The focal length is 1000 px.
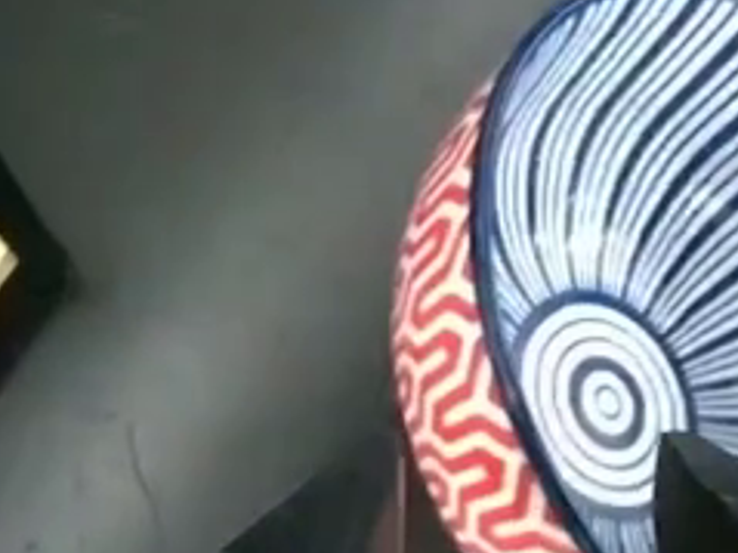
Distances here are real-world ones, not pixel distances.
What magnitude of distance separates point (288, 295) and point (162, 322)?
35mm

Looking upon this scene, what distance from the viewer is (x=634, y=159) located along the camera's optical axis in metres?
0.182

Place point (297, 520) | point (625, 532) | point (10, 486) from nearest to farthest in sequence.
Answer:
1. point (297, 520)
2. point (625, 532)
3. point (10, 486)

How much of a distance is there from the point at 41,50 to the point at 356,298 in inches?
4.50

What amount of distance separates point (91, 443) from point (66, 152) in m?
0.082

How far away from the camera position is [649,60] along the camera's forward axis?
0.579 feet

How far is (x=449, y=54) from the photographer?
1.027ft

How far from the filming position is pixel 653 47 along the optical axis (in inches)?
6.93

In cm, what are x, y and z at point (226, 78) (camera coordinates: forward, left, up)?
(30.3, 4.1, 5.8)

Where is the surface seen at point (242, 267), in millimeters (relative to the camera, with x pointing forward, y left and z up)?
(290, 35, 2)

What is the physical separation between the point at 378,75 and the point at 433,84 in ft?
0.056

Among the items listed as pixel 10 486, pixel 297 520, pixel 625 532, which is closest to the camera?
pixel 297 520

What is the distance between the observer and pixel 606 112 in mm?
177

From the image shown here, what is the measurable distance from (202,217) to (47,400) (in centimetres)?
6.5

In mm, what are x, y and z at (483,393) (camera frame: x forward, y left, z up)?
(135, -16, -16)

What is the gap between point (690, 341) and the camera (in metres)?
0.188

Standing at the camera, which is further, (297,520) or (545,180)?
(545,180)

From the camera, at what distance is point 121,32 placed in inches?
11.94

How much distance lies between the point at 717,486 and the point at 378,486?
0.099 feet

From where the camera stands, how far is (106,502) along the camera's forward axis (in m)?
0.271

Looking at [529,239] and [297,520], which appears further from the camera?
[529,239]

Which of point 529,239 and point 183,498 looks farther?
point 183,498

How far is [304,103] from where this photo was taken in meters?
0.304
